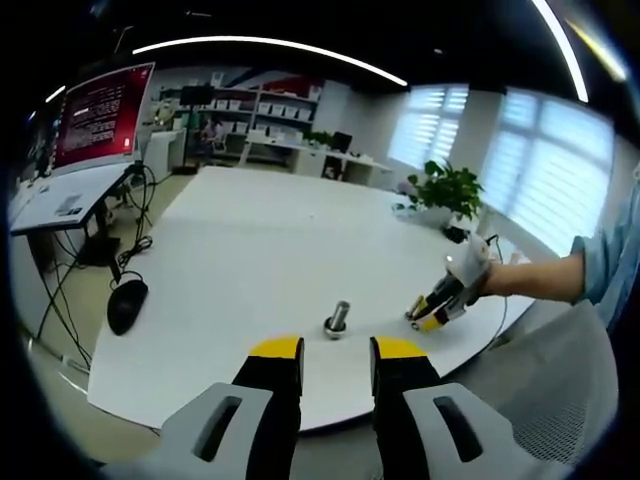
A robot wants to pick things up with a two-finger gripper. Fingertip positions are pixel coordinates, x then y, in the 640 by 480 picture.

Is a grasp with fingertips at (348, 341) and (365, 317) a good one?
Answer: No

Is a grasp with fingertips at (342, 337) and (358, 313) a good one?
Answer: No

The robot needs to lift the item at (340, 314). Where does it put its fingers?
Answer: [[323, 316], [353, 321]]

